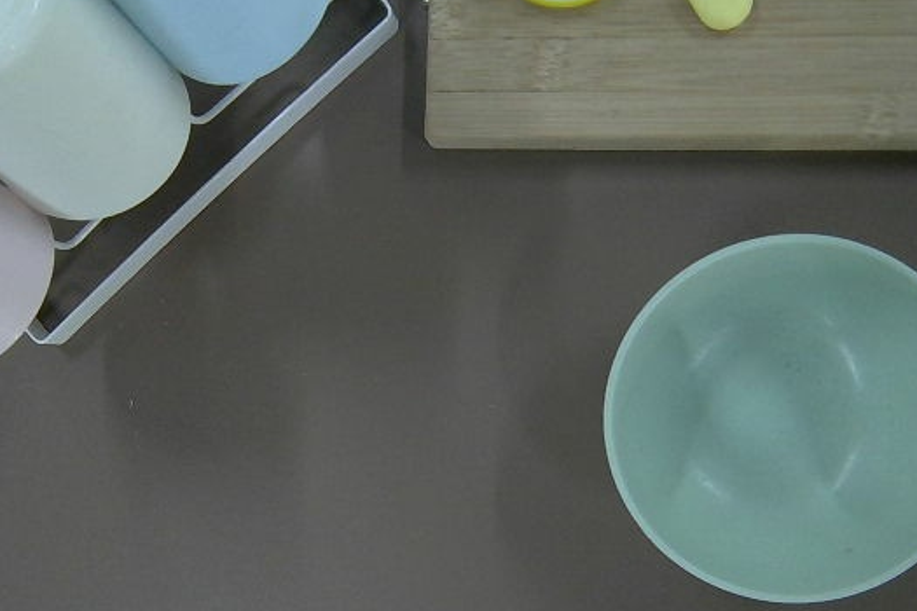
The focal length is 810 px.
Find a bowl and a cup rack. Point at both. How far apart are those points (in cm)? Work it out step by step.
Bowl: at (797, 395), depth ≈ 35.1 cm
Cup rack: at (241, 119), depth ≈ 38.1 cm
Gap in the image plane ≈ 28.0 cm
Depth gap = 38.1 - 35.1 = 3.0 cm
Total distance = sqrt(gap in the image plane^2 + depth gap^2) = sqrt(28.0^2 + 3.0^2) = 28.2 cm
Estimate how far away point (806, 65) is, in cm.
33.4
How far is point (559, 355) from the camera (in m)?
0.368
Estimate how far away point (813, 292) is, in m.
0.325
